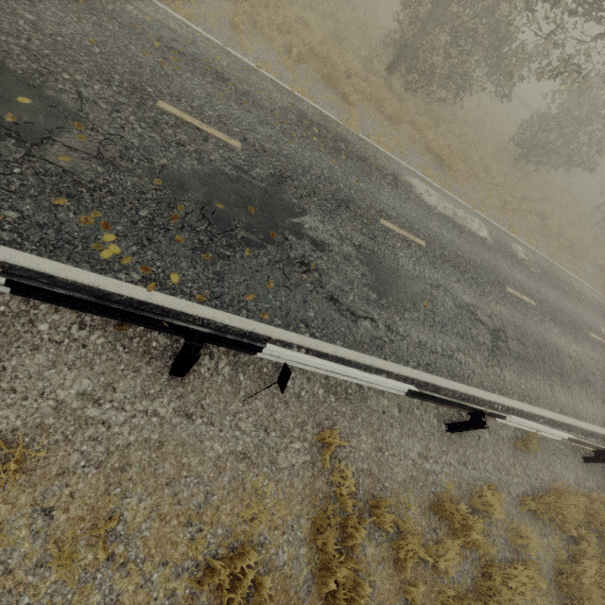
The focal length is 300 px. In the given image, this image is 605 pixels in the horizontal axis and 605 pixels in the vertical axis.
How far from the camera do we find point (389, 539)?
4234mm

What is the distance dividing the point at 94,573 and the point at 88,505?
555 millimetres

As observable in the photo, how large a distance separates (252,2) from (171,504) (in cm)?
1330

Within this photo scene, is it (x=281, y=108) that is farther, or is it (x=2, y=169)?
(x=281, y=108)

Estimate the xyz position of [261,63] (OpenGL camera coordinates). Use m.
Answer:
(-1.14, 6.64, -8.41)

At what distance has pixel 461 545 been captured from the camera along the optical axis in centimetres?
477

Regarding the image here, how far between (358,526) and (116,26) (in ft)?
30.5

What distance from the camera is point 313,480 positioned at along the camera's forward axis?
4.06 m

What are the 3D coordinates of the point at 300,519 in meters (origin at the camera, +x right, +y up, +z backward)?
(-0.03, -2.70, -3.77)

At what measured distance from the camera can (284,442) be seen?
4.09 meters

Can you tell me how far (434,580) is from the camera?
4301 millimetres

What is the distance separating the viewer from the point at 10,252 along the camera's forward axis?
11.0 ft

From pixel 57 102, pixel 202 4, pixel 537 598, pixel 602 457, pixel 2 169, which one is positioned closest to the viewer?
pixel 2 169

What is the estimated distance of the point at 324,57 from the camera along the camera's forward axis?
1067 centimetres

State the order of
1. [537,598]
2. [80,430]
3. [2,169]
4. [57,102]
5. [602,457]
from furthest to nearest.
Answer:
1. [602,457]
2. [537,598]
3. [57,102]
4. [2,169]
5. [80,430]

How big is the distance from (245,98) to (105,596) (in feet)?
27.2

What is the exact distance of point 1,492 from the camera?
2.66m

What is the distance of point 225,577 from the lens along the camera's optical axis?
2875 mm

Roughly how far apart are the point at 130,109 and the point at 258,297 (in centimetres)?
376

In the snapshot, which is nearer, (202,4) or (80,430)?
(80,430)

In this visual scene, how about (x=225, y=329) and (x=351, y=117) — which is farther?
(x=351, y=117)

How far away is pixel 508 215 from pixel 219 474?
15.2m
